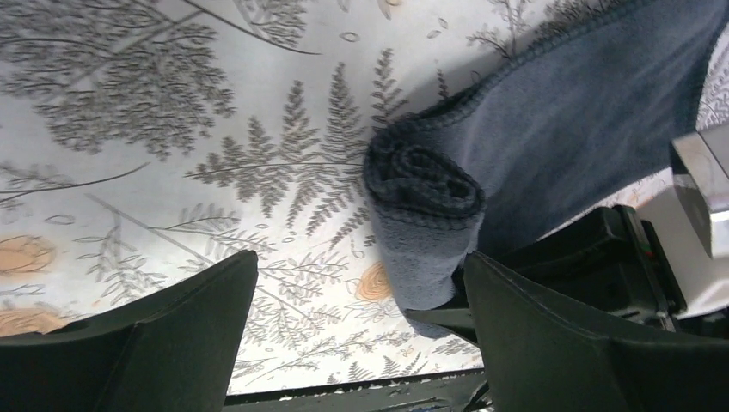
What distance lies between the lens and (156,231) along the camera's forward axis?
14.5cm

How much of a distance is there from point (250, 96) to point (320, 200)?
0.06m

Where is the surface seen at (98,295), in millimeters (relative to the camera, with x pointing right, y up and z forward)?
(-110, -36, 151)

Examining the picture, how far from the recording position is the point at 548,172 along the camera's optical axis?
22.4 centimetres

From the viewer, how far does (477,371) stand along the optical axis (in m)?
0.43

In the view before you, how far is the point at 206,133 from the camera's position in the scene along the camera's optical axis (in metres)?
0.13

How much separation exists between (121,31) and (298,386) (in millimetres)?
246

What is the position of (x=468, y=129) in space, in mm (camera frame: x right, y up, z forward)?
(46, 36, 168)

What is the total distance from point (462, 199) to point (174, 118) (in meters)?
0.11

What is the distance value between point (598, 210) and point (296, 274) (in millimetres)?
157

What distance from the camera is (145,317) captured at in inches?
3.17

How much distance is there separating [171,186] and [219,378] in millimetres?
71

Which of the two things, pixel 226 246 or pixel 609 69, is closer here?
pixel 226 246

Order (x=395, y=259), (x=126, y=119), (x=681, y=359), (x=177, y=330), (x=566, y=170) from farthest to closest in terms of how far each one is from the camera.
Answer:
(x=566, y=170) > (x=395, y=259) > (x=126, y=119) > (x=177, y=330) > (x=681, y=359)

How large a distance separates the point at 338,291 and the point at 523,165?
129mm

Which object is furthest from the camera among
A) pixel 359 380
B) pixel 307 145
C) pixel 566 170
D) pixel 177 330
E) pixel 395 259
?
pixel 359 380

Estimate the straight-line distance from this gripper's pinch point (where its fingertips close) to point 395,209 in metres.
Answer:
0.02

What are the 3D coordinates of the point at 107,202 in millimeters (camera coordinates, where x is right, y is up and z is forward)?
(-92, 2, 130)

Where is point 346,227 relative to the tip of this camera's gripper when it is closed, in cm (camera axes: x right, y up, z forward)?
(-0.7, 1.0, 4.2)

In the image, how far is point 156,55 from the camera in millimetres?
110

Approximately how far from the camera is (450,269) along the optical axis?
18.3 centimetres

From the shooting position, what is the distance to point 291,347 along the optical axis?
0.770ft

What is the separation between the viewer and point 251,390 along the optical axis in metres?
0.24

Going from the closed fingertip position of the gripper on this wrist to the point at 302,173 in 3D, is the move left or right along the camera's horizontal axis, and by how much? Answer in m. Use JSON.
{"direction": "left", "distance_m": 0.025}

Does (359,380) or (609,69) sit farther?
(359,380)

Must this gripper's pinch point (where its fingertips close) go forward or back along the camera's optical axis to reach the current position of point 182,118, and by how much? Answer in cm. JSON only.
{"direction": "back", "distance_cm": 2.5}

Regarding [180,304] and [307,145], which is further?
[307,145]
